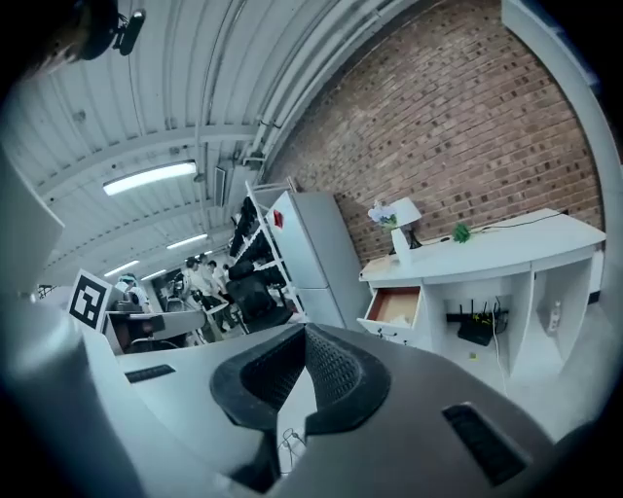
[request] Between the surface at column 249, row 123 and the drawer at pixel column 394, row 306, what's the distance?
[A] 151.6 centimetres [B] 257.6 centimetres [C] 437.6 centimetres [D] 89.2 centimetres
[reply] B
[request] What's the camera's distance to the drawer at pixel column 394, row 306?
[A] 80.3 centimetres [B] 128.5 centimetres
[reply] A
[request] I want to know how far the surface at column 259, row 120 is from the camera.
[A] 382.4 centimetres [B] 157.0 centimetres [C] 596.8 centimetres [D] 245.0 centimetres
[reply] B
[request] What's the range from the camera to the surface at column 413, row 257?
[A] 80.6 centimetres [B] 39.6 centimetres
[reply] A
[request] Which has more distance from the camera: the surface at column 291, row 328 or the surface at column 269, row 125?
[A] the surface at column 291, row 328 [B] the surface at column 269, row 125
[reply] B
[request] If I'm looking through this camera, how far away is the surface at column 425, row 156?
[A] 170.1 centimetres [B] 36.4 centimetres [C] 16.8 centimetres [D] 78.7 centimetres
[reply] D
[request] I'd like the distance from the camera to the surface at column 249, row 123.
[A] 72.4 centimetres [B] 332.2 centimetres [C] 33.8 centimetres [D] 155.0 centimetres
[reply] D
[request] What depth would a depth sensor at the camera report for the surface at column 347, row 188?
[A] 284.1 centimetres [B] 198.3 centimetres [C] 138.5 centimetres [D] 406.8 centimetres
[reply] C
